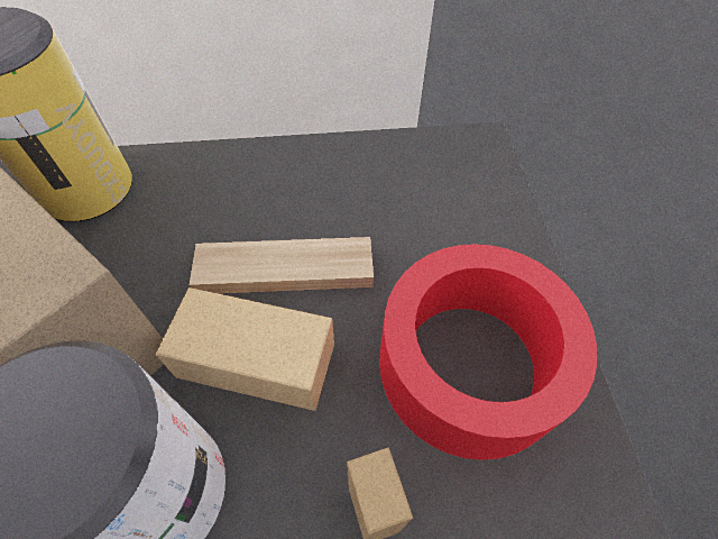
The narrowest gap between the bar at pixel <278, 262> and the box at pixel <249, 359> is 0.6 inches.
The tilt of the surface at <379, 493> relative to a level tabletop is 0 degrees.
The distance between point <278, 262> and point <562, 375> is 7.1 inches.
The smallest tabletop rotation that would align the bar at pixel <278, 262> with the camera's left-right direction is 3 degrees.
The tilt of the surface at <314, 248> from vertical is 90 degrees.
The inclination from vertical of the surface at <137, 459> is 47 degrees.
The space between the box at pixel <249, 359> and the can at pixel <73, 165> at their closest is 4.6 inches.
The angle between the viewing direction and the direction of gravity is 33 degrees.
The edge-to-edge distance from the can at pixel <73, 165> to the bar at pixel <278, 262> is 3.1 inches.
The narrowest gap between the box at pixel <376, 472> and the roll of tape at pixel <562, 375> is 1.2 inches.
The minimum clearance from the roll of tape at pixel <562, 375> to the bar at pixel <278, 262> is 1.0 inches.
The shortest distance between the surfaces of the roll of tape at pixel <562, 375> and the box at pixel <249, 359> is 1.1 inches.
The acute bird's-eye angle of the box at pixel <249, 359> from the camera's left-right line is 13 degrees.
